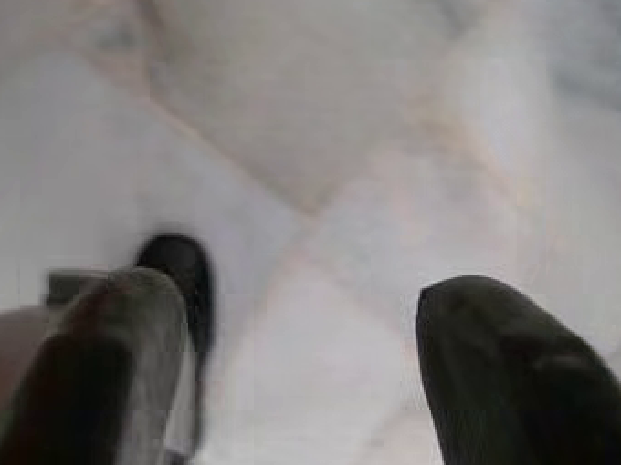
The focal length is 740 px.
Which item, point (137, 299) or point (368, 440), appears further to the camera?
point (368, 440)

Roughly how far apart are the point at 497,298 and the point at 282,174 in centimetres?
52.7

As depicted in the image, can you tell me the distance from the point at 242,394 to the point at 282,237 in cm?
13.9

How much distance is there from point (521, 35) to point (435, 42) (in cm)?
6.9

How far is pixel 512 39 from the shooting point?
61.7 cm

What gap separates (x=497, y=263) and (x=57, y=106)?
0.382 meters

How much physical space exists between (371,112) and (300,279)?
0.489 feet

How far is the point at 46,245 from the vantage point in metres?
0.604

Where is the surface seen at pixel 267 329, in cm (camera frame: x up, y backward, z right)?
(-8.2, -62.6, -3.8)

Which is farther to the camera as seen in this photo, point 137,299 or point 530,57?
point 530,57

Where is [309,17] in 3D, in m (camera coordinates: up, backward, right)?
(0.171, -0.601, -0.003)

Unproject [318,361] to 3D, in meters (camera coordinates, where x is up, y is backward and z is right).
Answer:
(-0.110, -0.631, 0.005)

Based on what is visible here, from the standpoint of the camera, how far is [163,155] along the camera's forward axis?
0.603m

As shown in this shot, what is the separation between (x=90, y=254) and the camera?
610 millimetres

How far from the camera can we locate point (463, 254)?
2.052ft

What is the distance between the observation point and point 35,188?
596mm

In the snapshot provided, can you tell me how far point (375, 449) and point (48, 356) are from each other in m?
0.590

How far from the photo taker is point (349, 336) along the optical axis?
0.629 metres

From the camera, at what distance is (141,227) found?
0.611 meters

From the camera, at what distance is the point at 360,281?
62.3 cm

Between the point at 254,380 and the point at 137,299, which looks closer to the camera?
the point at 137,299
